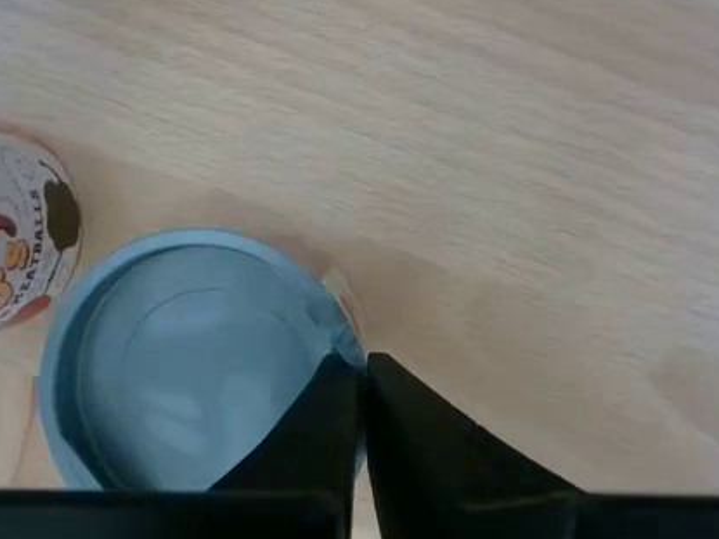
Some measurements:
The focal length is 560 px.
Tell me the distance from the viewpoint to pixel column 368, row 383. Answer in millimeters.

94

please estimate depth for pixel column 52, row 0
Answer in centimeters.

15.1

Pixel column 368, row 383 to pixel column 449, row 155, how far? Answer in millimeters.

79

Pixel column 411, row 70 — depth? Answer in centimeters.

15.1

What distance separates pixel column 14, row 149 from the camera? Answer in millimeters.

133

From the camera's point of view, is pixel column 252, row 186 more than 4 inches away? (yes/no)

Yes

